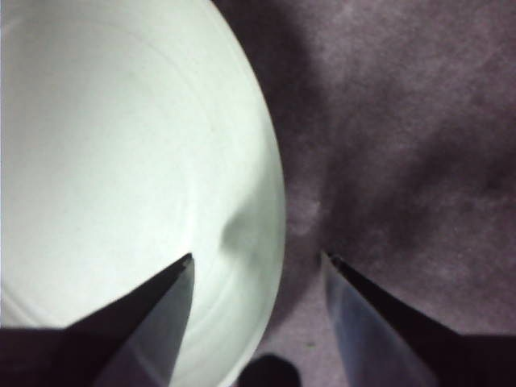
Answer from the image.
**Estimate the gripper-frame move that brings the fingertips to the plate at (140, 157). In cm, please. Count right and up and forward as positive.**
[-5.2, +3.1, +4.1]

